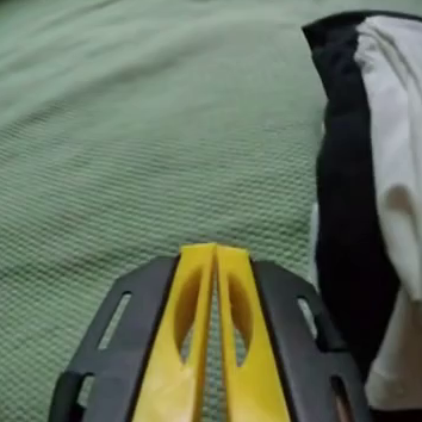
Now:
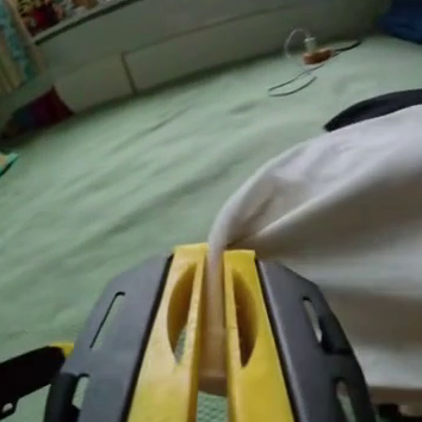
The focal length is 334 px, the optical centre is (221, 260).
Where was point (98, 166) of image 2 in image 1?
[27, 43]
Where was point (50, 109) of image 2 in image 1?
out of view
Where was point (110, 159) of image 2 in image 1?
[42, 35]
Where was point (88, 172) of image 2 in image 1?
[15, 49]
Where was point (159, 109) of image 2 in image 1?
out of view
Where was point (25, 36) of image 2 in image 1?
out of view
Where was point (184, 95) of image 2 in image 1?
out of view
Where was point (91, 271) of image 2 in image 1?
out of view
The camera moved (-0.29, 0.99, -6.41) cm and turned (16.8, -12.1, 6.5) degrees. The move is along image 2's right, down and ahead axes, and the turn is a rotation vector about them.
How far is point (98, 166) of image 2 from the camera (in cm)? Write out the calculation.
Same point in image 1: (27, 43)
Lens distortion: too large to triangulate
Depth by eye ~ 79.4 cm
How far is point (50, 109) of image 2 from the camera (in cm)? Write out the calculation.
Same point in image 1: out of view, so can't triangulate
Depth by eye ~ 148.3 cm
